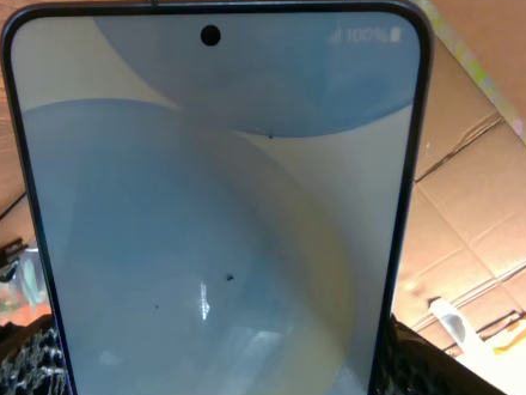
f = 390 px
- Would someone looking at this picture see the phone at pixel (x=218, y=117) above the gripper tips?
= yes
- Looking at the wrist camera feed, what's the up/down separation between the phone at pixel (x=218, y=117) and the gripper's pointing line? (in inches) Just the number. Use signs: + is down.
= -2.1
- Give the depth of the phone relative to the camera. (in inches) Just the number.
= 2.8
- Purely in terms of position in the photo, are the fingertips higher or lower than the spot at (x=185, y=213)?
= lower
